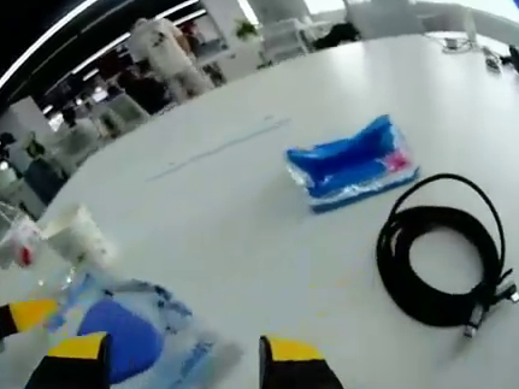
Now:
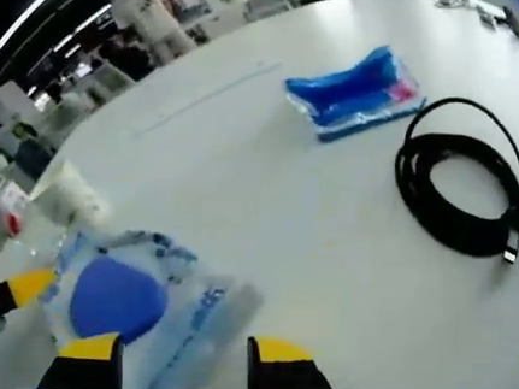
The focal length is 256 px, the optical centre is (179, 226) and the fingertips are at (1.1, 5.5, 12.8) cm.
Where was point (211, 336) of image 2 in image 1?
[197, 381]
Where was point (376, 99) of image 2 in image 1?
[371, 169]
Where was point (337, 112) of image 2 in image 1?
[332, 184]
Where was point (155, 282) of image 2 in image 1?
[154, 330]
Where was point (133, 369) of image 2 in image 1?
out of view
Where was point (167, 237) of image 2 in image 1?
[168, 291]
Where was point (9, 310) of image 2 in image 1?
[9, 333]
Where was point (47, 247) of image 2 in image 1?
[55, 280]
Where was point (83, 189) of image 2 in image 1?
[93, 233]
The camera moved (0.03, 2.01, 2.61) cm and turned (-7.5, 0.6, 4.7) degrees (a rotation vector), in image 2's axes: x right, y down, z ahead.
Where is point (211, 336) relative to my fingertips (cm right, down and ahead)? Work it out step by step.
Same point in image 1: (197, 381)
Lens distortion: too large to triangulate
Estimated depth ≈ 13.1 cm
Right of the camera ≈ 1.7 cm
Down from the camera ≈ 6.0 cm
Offset = (right, down, depth) − fingertips = (1.7, 6.0, 13.1) − (1.1, 5.5, 12.8) = (0.6, 0.5, 0.3) cm
If I closed now, would that point be between the fingertips? yes
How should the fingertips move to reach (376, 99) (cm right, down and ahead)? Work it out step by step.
Same point in image 1: (371, 169)
Lens distortion: too large to triangulate
Estimated depth ≈ 16.0 cm
Right of the camera ≈ 18.0 cm
Down from the camera ≈ -11.7 cm
Offset = (right, down, depth) − fingertips = (18.0, -11.7, 16.0) − (1.1, 5.5, 12.8) = (16.9, -17.2, 3.2) cm
If I closed now, would that point be between the fingertips? no
